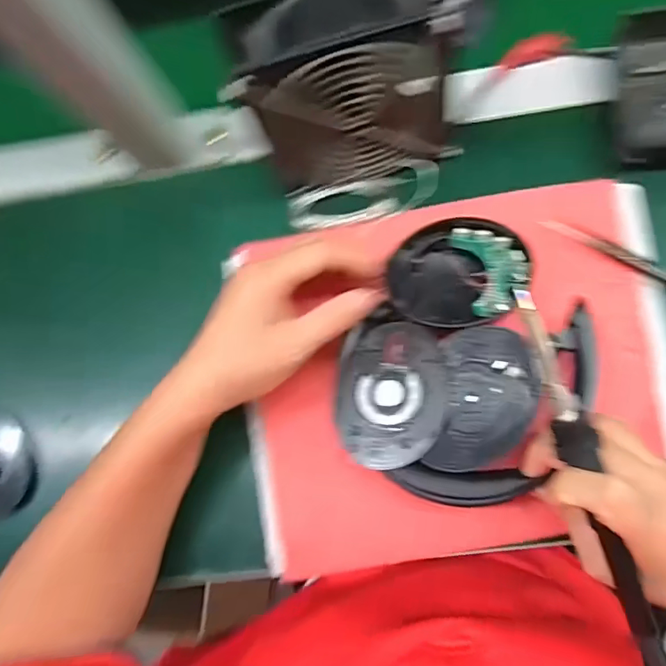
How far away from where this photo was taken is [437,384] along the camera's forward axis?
0.28m

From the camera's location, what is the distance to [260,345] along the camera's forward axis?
284 millimetres

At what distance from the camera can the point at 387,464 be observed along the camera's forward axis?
0.29m

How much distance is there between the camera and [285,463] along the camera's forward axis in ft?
1.11

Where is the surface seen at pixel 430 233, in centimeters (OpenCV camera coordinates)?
(6.4, -6.3, 33.0)

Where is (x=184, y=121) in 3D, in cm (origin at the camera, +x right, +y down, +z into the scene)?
(-10.2, -14.7, 39.3)

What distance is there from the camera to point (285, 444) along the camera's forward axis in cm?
34.0

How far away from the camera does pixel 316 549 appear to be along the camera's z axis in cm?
32.5

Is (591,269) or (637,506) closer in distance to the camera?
(637,506)

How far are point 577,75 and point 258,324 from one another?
0.28 metres

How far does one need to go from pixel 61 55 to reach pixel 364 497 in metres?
0.31

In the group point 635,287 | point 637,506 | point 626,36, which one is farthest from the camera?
point 626,36

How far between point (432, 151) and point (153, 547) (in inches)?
12.39

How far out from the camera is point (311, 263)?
0.30 metres

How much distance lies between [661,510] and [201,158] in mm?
386

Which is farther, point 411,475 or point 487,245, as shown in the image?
point 487,245

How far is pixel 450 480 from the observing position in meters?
0.29

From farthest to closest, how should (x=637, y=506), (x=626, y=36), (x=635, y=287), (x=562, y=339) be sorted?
(x=626, y=36) → (x=635, y=287) → (x=562, y=339) → (x=637, y=506)

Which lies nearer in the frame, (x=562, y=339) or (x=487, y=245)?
(x=562, y=339)

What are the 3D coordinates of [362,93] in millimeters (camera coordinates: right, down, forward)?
(18, -129, 294)

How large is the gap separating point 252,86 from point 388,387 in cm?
17.1

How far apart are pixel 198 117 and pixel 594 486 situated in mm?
362

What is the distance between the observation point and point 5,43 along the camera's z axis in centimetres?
29.2
